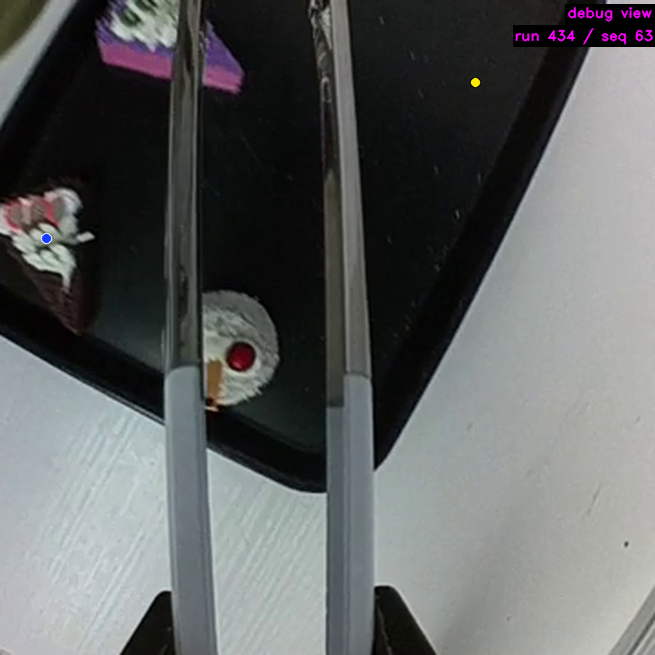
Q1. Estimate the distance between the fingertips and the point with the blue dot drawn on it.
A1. 21.4 cm.

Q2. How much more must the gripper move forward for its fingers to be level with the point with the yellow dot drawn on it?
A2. 27.1 cm.

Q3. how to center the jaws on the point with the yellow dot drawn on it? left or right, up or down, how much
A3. Right by 10.8 cm, up by 5.5 cm.

